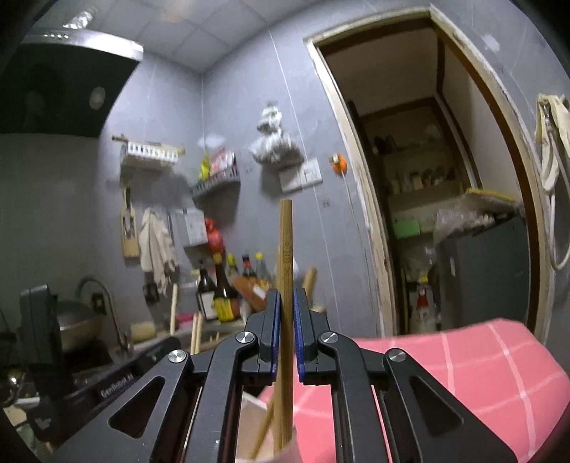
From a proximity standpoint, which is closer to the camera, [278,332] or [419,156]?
[278,332]

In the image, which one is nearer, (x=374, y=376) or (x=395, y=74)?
(x=374, y=376)

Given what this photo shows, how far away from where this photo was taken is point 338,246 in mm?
770

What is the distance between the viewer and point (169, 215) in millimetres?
906

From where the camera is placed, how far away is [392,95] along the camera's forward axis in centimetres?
156.1

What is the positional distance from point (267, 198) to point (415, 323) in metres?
1.46

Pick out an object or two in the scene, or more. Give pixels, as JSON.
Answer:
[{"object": "cup", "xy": [285, 452]}, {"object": "pink checked cloth", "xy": [463, 374]}]

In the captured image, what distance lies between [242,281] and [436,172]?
73.82 inches

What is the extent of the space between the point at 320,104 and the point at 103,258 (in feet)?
3.42

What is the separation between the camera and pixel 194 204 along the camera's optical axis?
1.04 m

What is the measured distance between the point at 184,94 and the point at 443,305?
2206 mm

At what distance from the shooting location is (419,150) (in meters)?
1.62

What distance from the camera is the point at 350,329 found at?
0.75m

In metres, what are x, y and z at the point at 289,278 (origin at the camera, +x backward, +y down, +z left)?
(-0.130, 0.024, -0.004)

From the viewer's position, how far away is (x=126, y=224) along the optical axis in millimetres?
710

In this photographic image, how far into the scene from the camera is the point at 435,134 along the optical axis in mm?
1487

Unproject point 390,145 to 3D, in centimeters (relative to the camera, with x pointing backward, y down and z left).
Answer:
(-175.7, -87.4, -101.3)

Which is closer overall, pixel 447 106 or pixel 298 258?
pixel 298 258
